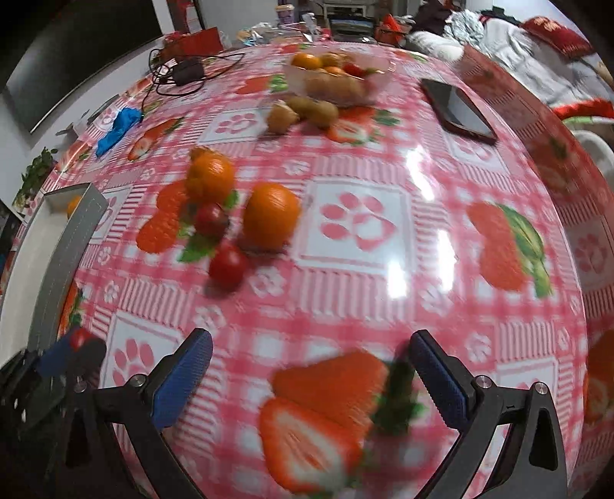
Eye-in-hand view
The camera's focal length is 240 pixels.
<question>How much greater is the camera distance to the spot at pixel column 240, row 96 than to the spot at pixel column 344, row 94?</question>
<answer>approx. 0.06 m</answer>
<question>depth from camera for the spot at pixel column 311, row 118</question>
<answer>approx. 0.19 m</answer>
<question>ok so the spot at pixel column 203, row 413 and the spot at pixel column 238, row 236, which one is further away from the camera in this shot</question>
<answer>the spot at pixel column 238, row 236</answer>
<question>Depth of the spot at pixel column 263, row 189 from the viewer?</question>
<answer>approx. 0.12 m</answer>
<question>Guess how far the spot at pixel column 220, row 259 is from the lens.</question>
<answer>approx. 0.12 m</answer>
